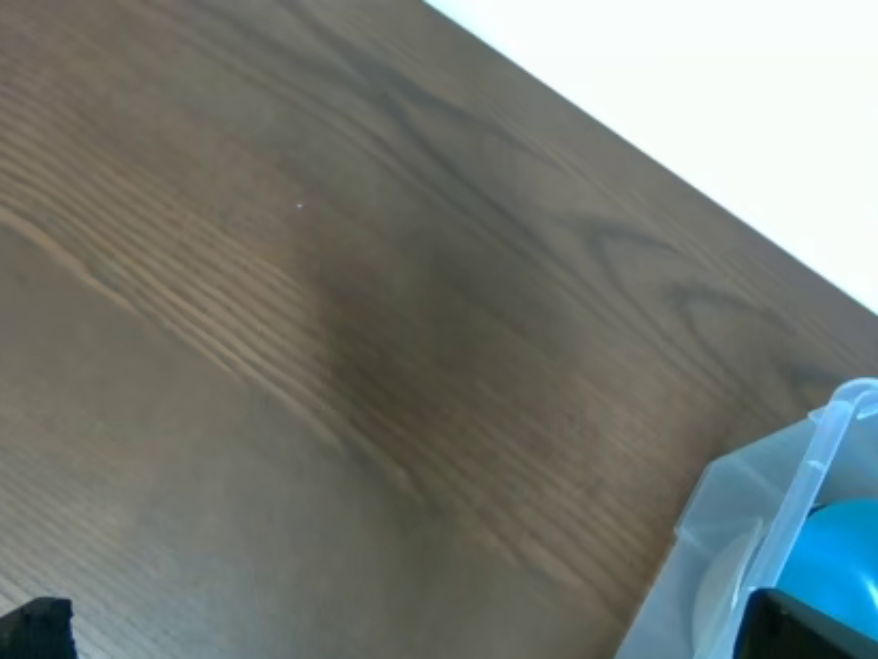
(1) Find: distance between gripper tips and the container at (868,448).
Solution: 0.42 meters
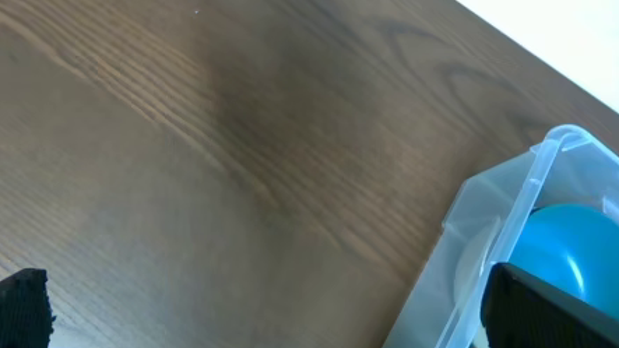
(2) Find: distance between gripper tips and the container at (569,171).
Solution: 0.42 meters
